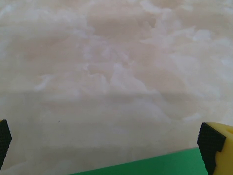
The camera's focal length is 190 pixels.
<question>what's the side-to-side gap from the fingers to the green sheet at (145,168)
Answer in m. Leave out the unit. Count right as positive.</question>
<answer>+0.027</answer>
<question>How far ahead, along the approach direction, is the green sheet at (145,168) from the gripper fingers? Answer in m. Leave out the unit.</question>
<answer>0.012</answer>
